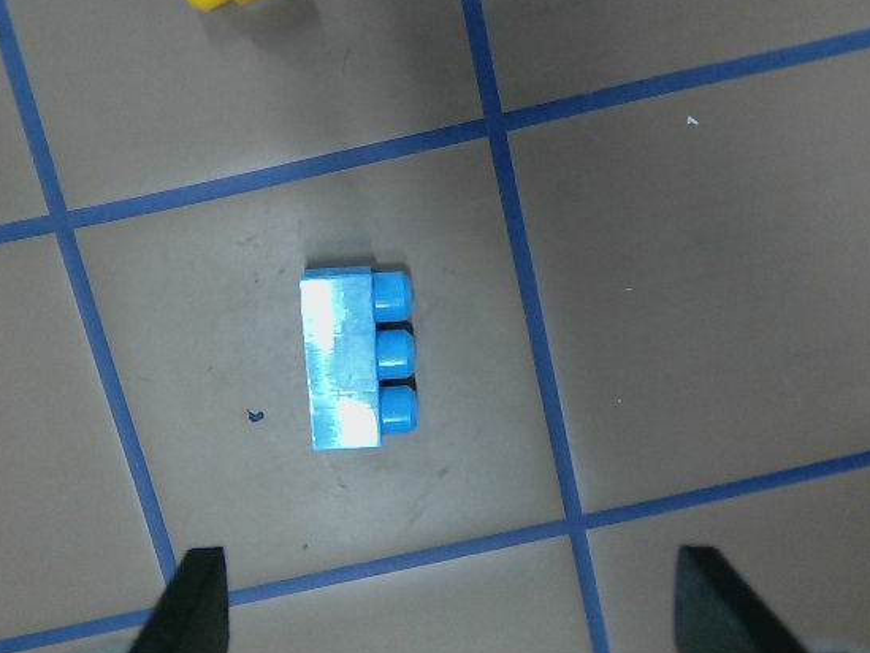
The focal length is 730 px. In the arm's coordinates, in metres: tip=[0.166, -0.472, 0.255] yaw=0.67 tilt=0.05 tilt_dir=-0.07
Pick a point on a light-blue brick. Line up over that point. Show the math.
Light-blue brick: at (354, 358)
Spot straight below the gripper: (410, 340)
Offset right in the image ≈ -0.029 m
Offset up in the image ≈ -0.008 m
Image right, in the arm's axes = (cos(yaw), sin(yaw)) = (cos(0.67), sin(0.67)) = (0.784, 0.621)
Image up, in the arm's axes = (-sin(yaw), cos(yaw)) = (-0.621, 0.784)
Move = offset right * image right + offset up * image up = -0.029 * (0.784, 0.621) + (-0.008) * (-0.621, 0.784) = (-0.018, -0.024) m
New position = tip + move = (0.166, -0.472) + (-0.018, -0.024) = (0.148, -0.496) m
Length of the move = sqrt((-0.018)^2 + (-0.024)^2) = 0.030 m
Lined up already (within 0.02 m)? 0.030 >= 0.02, so no
